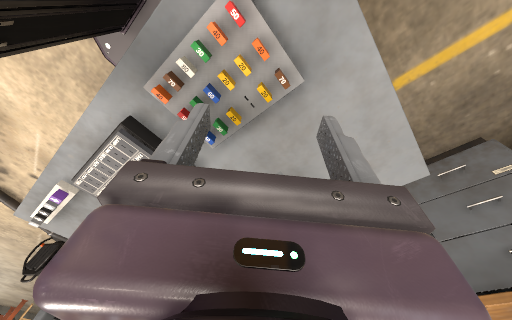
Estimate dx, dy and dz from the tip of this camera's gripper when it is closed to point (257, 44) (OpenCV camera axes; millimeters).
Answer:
(-5, -135, 130)

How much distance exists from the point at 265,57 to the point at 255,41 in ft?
0.083

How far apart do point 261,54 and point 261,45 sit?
0.038 feet

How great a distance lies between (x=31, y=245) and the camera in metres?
2.713

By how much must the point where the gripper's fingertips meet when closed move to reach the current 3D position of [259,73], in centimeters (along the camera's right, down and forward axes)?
(-0.1, -11.3, 17.5)

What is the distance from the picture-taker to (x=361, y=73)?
0.344m

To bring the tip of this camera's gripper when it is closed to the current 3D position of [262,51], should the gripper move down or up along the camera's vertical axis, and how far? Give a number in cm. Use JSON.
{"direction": "up", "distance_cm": 12.8}

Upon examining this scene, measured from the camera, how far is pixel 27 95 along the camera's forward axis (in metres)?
1.337

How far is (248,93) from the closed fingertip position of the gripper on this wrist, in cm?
21.7

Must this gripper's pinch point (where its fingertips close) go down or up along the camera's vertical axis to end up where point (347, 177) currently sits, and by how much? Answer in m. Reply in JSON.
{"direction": "down", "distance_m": 0.040}

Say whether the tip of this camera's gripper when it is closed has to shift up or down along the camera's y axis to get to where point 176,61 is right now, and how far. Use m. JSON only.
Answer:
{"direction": "up", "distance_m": 0.121}

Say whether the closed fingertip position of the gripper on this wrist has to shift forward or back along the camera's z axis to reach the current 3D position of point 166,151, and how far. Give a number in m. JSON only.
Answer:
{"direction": "back", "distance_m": 0.057}

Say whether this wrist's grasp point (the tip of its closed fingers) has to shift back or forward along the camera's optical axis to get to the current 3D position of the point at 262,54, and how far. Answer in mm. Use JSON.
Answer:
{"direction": "forward", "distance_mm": 137}

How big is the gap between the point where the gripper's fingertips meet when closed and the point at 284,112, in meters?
0.248

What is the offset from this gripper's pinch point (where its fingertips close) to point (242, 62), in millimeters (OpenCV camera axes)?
(-28, -117, 146)

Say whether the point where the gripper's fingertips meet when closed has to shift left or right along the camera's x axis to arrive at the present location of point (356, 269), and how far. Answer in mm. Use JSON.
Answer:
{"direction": "right", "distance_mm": 19}

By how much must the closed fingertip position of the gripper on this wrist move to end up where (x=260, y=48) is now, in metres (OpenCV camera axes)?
(-0.001, -0.131, 0.132)

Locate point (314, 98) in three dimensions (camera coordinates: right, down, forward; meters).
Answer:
(0.109, -0.114, 0.375)

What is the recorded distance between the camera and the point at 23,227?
7.959ft
